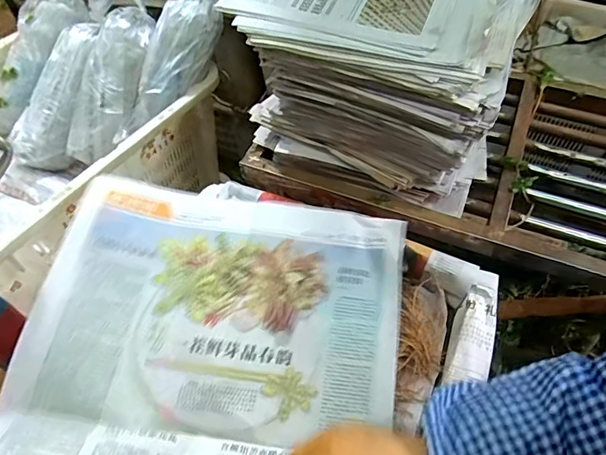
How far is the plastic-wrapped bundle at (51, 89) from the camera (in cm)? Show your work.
Edges: (78, 23), (49, 171)
Actual span ≈ 32.5 cm
Span in pixels = √((78 − 49)² + (171 − 23)²) = 151 px
Focal length ≈ 430 px
Distance = focal length × actual span ÷ span in pixels = 430 × 32.5 ÷ 151 = 92.5 cm
